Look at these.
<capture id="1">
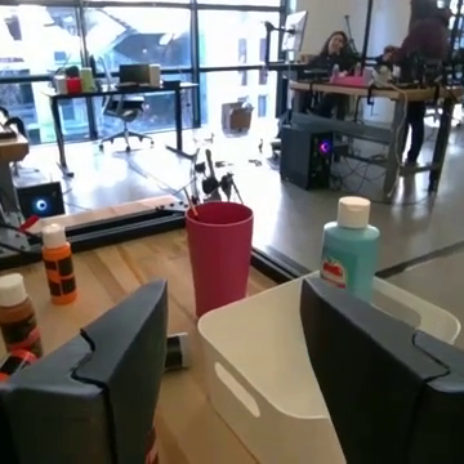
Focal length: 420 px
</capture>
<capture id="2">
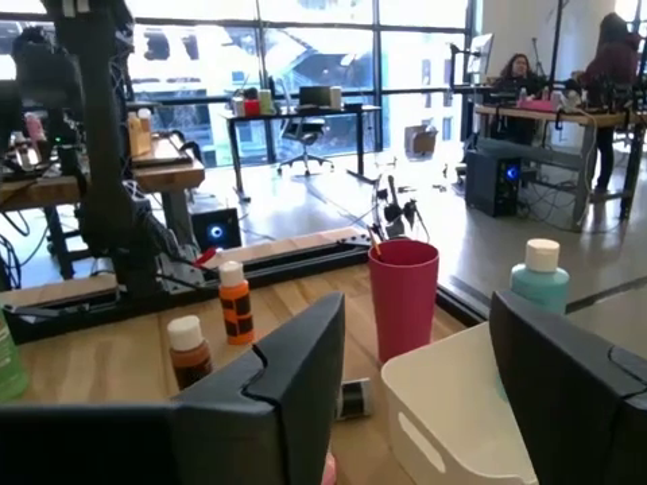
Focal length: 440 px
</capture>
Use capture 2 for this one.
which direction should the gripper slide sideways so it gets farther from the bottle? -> right
